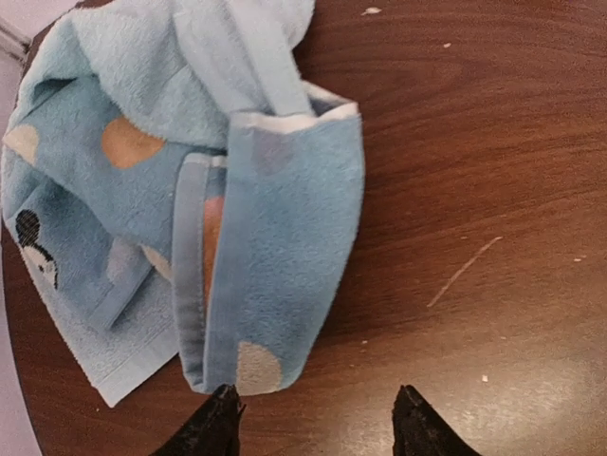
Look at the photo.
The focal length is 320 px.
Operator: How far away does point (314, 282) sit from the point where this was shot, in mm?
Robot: 138mm.
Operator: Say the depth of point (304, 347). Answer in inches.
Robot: 5.5in.
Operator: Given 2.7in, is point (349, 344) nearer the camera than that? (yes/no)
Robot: No.
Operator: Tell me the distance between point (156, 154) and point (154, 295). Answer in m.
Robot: 0.079m.
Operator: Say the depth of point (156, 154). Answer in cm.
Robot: 15.5cm.
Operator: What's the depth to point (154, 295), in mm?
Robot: 166mm.
